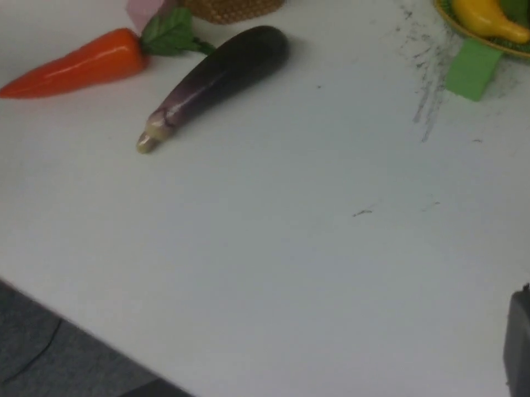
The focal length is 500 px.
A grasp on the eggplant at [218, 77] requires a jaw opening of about 3.9 cm.
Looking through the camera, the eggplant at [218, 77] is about 46.9 cm away.
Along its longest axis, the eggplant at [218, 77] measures 16.0 cm.
